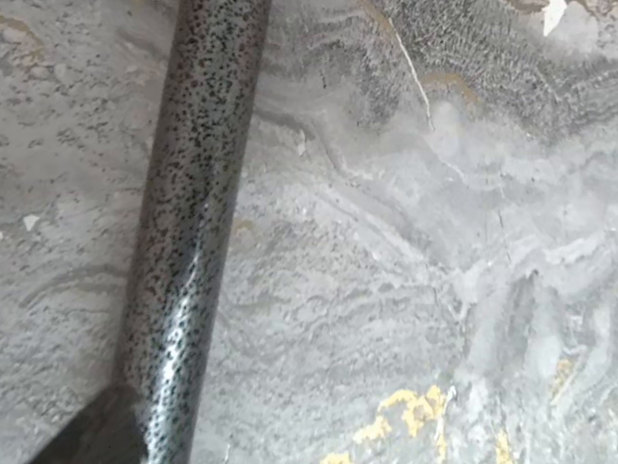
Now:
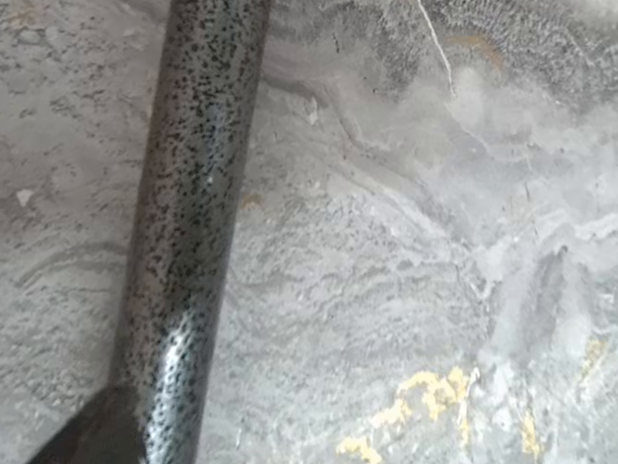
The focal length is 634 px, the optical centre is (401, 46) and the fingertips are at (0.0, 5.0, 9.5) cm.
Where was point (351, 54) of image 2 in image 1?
[336, 89]
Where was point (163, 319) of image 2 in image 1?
[161, 335]
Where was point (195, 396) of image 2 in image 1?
[188, 409]
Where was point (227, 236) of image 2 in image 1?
[220, 258]
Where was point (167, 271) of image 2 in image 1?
[165, 290]
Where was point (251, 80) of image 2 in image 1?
[245, 113]
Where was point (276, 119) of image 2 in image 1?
[266, 150]
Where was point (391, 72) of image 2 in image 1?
[374, 107]
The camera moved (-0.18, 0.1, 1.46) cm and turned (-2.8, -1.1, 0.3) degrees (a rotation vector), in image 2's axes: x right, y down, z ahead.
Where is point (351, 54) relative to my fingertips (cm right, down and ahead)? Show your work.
In image 1: (336, 89)
Lens distortion: small
Corrected for the turn = (336, 89) rotated by (2.8, 1.1, -0.3) degrees = (349, 58)
Parallax in y = 58 - 54 = 4 px, too small to triangulate
Depth ≈ 16.9 cm
Right of the camera = (x - centre x) * depth / focal length = (351 - 401) * 16.9 / 634 = -1.3 cm
Down from the camera = (y - centre y) * depth / focal length = (54 - 46) * 16.9 / 634 = 0.2 cm
From the fingertips = (right, down, depth) - fingertips = (-1.3, 0.2, 16.9) - (0.0, 5.0, 9.5) = (-1.3, -4.8, 7.4) cm
Is that point where the fingertips would close? no
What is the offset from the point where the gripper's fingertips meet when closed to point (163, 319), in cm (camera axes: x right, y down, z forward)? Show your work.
In image 1: (161, 335)
Lens distortion: small, but non-square pixels can throw off triangulation
Depth ≈ 13.1 cm
Right of the camera ≈ -4.9 cm
Down from the camera ≈ 5.3 cm
From the fingertips = (right, down, depth) - fingertips = (-4.9, 5.3, 13.1) - (0.0, 5.0, 9.5) = (-4.9, 0.3, 3.6) cm
Is that point where the fingertips would close? no
